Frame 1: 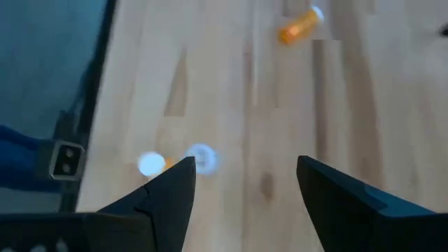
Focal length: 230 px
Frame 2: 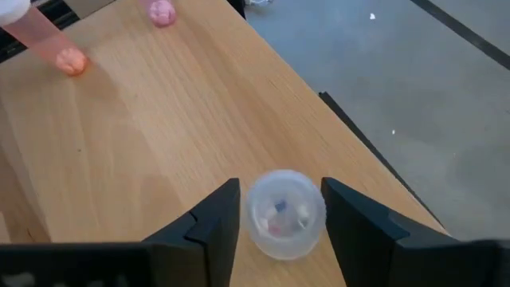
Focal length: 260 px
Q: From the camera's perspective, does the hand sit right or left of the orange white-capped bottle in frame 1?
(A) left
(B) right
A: (A)
